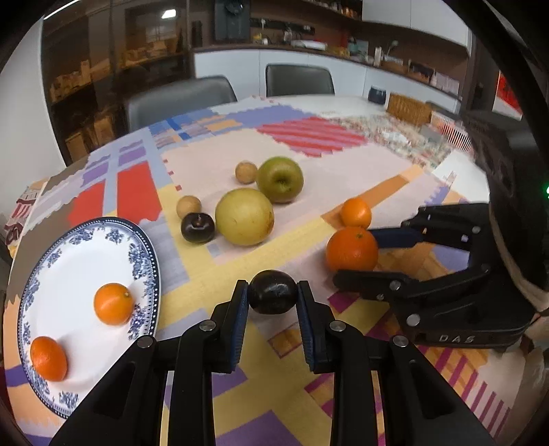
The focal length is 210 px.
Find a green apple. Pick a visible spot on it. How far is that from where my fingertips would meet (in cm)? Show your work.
Where the fingertips would meet: at (271, 288), depth ≈ 13.1 cm
Green apple: at (279, 180), depth ≈ 20.1 cm
Ahead = object depth - fingertip depth = 20.1 - 13.1 = 7.0 cm
Right of the fingertips ≈ 0.7 cm
Down from the fingertips ≈ -8.6 cm
Straight-line distance = √(ahead² + right² + down²) = √(7.0² + 0.7² + (-8.6)²) = 11.1 cm
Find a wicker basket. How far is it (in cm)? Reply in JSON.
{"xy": [410, 110], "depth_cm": 56.5}
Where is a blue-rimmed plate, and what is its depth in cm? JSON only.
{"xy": [105, 249], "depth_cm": 16.8}
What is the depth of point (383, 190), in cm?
25.5
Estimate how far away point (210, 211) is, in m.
0.21
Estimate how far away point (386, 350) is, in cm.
6.5
